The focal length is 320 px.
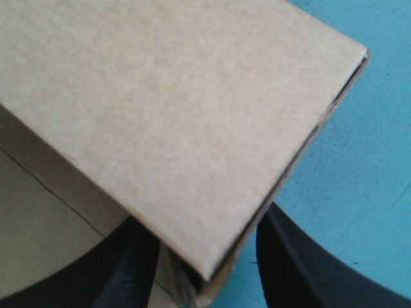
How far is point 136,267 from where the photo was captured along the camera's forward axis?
8.7 cm

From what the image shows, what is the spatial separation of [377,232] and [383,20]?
0.207 meters

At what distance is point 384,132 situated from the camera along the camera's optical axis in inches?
11.39

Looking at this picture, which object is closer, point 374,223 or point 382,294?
point 382,294

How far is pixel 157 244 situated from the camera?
0.113m

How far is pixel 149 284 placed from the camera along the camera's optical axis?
107 mm

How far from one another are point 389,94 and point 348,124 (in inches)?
2.00

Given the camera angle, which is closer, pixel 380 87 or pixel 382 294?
pixel 382 294

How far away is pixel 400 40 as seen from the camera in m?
0.313

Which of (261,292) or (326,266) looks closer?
(326,266)

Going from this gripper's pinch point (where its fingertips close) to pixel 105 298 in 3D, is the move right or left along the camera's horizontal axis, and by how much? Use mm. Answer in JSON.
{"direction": "left", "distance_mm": 21}

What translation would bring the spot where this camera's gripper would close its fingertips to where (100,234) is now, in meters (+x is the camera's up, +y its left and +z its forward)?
(-0.047, 0.087, 0.142)

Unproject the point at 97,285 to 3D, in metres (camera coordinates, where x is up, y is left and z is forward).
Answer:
(-0.030, 0.022, 0.066)

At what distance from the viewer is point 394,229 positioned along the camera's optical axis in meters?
0.267

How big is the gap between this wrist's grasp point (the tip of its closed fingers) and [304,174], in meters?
0.180

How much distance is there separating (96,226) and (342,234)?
20.5 centimetres

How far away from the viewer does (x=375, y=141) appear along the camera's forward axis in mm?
287

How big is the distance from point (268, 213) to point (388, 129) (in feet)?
0.775

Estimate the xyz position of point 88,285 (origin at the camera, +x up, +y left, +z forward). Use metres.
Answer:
(-0.030, 0.024, 0.066)

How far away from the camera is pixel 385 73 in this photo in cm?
30.4

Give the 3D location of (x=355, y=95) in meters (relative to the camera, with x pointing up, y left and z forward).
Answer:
(0.040, -0.141, 0.299)

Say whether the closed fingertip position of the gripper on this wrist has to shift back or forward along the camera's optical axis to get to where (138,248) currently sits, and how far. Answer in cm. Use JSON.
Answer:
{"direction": "back", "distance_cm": 3.3}

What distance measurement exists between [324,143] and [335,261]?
22.4 centimetres

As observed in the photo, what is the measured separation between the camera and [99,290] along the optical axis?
0.210 ft

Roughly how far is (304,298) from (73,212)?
23.8cm
